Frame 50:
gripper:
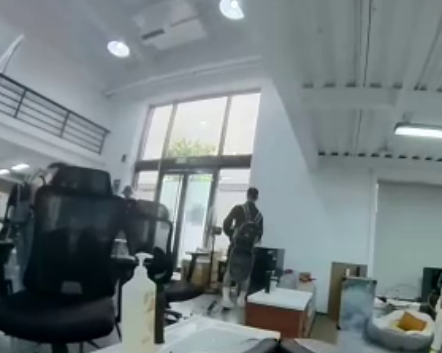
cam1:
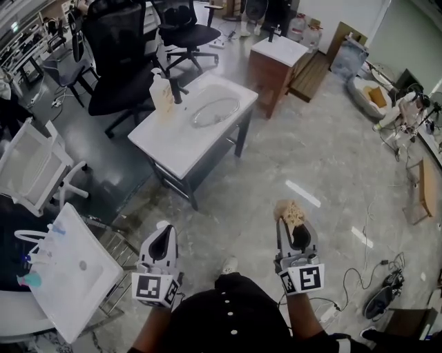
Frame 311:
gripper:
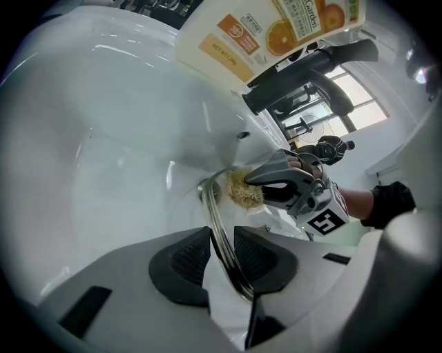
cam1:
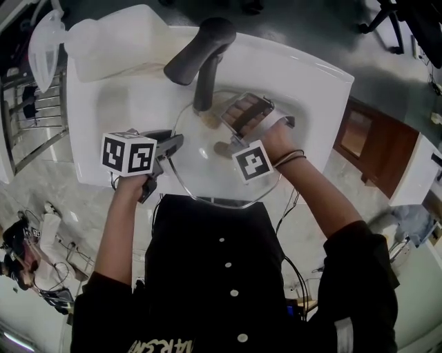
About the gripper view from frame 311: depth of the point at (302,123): 1.0 m
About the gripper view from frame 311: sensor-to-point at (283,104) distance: 1.1 m
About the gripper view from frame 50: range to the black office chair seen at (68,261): 1.2 m
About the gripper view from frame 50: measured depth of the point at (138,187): 6.4 m
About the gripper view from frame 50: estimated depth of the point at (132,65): 6.5 m
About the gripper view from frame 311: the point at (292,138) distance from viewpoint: 2.7 m
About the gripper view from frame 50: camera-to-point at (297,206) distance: 4.1 m
